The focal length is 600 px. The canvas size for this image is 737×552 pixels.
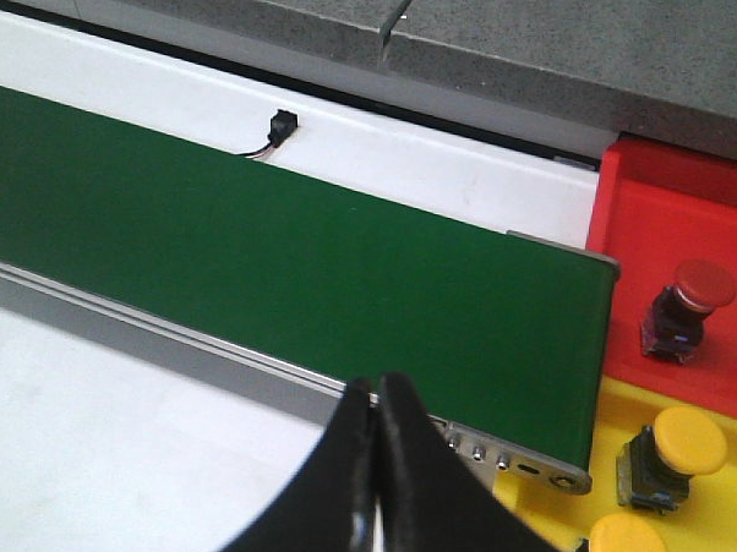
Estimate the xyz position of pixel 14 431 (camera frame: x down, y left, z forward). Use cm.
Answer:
(10.0, 22.9, 39.7)

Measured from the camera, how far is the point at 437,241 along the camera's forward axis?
415mm

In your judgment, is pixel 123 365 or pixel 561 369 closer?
pixel 561 369

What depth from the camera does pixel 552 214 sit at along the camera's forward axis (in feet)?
1.74

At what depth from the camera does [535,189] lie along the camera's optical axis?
548 millimetres

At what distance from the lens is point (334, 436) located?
9.2cm

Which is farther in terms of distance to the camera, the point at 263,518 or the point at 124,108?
the point at 124,108

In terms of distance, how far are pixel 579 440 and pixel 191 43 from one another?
547 millimetres

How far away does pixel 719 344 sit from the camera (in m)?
0.45

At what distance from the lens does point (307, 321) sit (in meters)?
0.37

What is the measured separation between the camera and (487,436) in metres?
0.33

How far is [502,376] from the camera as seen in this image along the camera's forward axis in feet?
1.16

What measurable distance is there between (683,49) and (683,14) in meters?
0.06

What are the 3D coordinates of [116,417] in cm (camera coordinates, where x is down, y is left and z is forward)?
(9.3, 16.6, 40.4)

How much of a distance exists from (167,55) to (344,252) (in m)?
0.39

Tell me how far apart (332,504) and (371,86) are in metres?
0.56

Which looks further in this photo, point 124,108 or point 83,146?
point 124,108

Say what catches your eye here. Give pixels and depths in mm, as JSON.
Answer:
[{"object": "red tray", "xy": [683, 213], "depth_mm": 532}, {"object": "yellow tray", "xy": [551, 518], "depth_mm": 371}, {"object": "small black sensor", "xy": [280, 126], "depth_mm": 574}, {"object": "red button", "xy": [686, 302], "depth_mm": 391}]
